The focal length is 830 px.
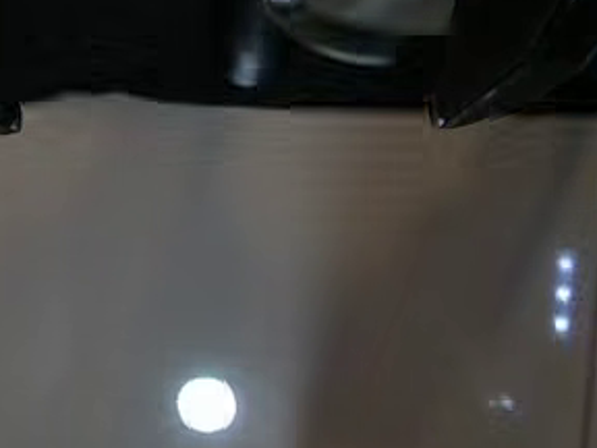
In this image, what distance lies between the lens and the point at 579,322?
28.97 inches

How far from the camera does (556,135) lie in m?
0.711

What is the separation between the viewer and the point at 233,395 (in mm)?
712

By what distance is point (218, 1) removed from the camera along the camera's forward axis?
65.4cm

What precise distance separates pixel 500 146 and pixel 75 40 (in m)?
0.358

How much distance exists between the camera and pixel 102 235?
2.233ft

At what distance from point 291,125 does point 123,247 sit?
17.4 cm

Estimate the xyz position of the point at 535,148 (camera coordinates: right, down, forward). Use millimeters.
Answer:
(190, -62, 711)

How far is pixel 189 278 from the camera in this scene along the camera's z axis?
2.275 ft

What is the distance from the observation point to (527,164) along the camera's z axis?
2.336 ft

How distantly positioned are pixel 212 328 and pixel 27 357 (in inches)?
6.46

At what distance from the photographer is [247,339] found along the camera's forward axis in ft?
2.317

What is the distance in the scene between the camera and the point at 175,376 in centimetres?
70.5

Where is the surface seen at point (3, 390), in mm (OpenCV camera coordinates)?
(-260, 148, 693)

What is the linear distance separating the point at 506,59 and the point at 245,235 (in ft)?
1.970

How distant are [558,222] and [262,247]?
0.806 ft

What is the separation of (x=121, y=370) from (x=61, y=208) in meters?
0.150

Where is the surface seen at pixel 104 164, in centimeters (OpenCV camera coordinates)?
(-16.2, -5.0, 67.1)
